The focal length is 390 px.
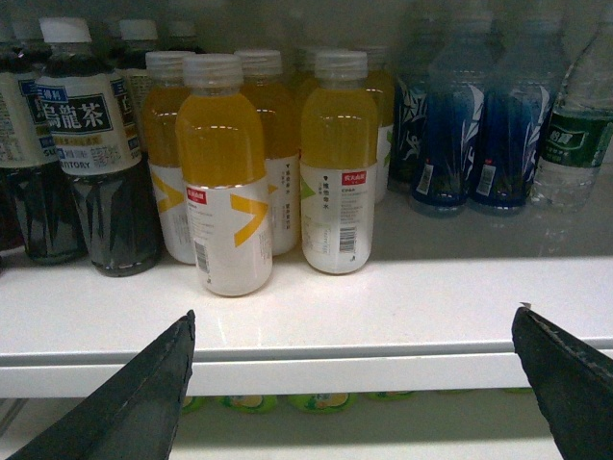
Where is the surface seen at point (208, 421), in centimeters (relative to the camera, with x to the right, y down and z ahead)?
(-13.2, 25.8, 51.4)

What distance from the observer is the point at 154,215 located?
1.174ft

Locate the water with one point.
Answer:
(576, 134)

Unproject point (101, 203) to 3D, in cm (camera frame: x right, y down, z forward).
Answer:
(-17.1, -2.2, 32.4)

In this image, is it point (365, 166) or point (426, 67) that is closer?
point (365, 166)

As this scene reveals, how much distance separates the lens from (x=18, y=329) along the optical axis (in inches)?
12.02

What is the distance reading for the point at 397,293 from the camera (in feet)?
1.10

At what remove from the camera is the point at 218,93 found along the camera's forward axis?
0.879ft

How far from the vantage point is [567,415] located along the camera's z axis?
7.9 cm

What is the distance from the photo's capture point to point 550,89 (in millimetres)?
402

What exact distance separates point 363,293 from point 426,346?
2.88 inches

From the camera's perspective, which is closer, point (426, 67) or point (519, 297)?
point (519, 297)

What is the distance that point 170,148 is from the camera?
1.036 feet

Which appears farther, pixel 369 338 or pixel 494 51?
pixel 494 51

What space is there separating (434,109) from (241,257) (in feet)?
0.90

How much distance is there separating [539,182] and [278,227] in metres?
0.33

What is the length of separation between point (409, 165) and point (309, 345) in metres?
0.31

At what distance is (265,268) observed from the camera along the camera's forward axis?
1.079ft
